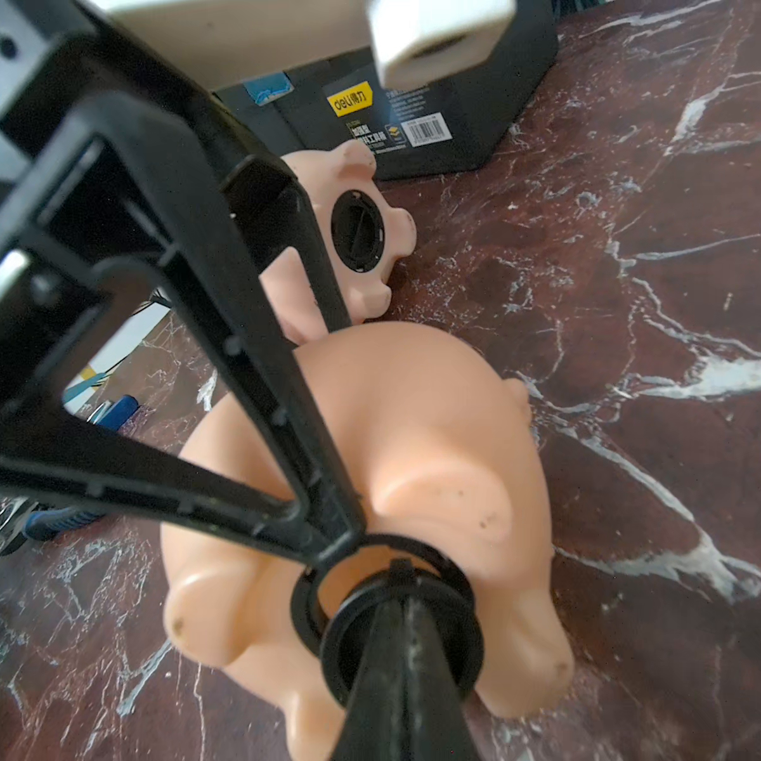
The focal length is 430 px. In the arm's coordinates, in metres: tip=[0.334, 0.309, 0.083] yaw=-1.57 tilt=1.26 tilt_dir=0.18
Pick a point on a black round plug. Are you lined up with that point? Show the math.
Black round plug: at (347, 643)
Going straight down, the gripper lands at: (504, 681)
Error right in the image: about -0.008 m
Error up in the image: about -0.005 m (as if seen from straight overhead; perspective puts the point's pixel above the landing spot)
Image right, in the arm's axes = (cos(yaw), sin(yaw)) = (cos(-1.57), sin(-1.57)) = (0.001, -1.000)
Image up, in the arm's axes = (-sin(yaw), cos(yaw)) = (1.000, 0.001)
Move = error right * image right + error up * image up = -0.008 * (0.001, -1.000) + (-0.005) * (1.000, 0.001) = (-0.005, 0.008) m
New position = tip + move = (0.334, 0.309) + (-0.005, 0.008) = (0.329, 0.317) m
Distance to move = sqrt((-0.005)^2 + 0.008^2) = 0.009 m
Lined up (within 0.02 m)? 0.009 < 0.02, so yes
